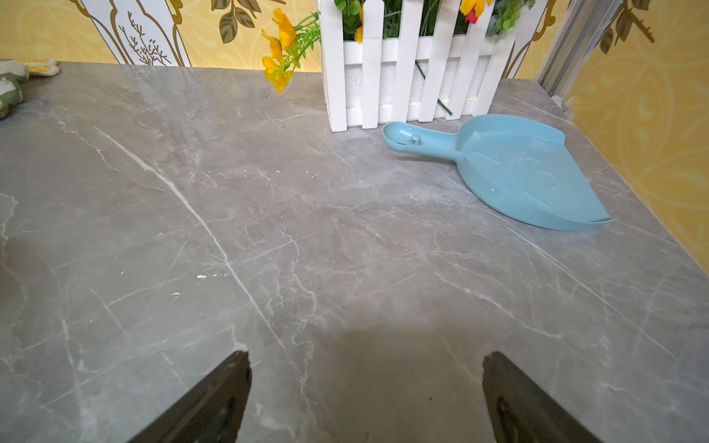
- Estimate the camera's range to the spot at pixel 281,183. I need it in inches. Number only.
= 9.5
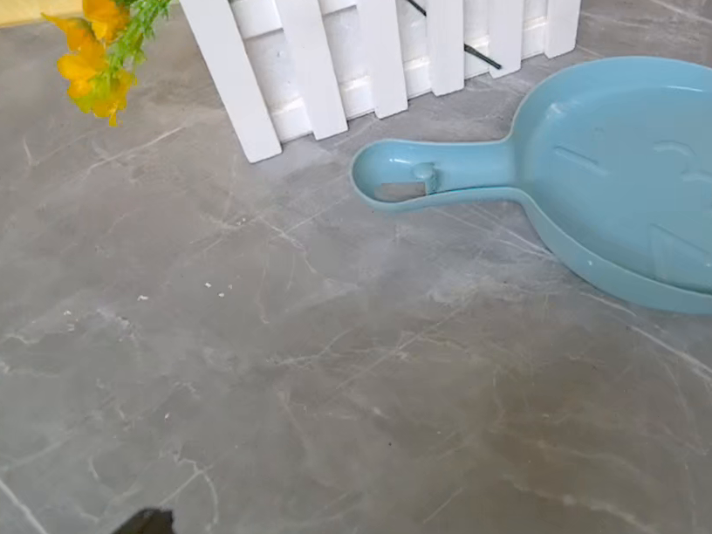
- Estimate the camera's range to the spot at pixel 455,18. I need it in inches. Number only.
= 11.6
